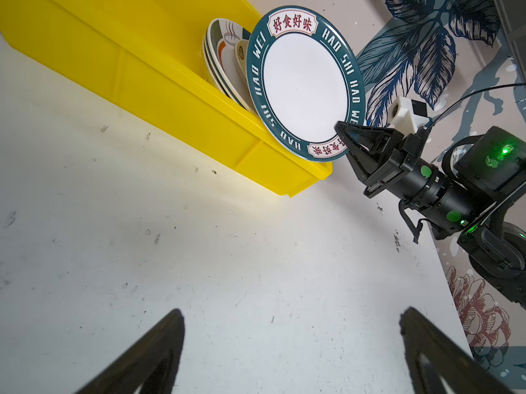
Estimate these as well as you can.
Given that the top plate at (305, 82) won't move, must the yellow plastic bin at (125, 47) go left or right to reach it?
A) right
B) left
A) right

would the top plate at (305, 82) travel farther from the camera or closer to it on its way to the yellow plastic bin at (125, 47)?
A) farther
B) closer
B) closer

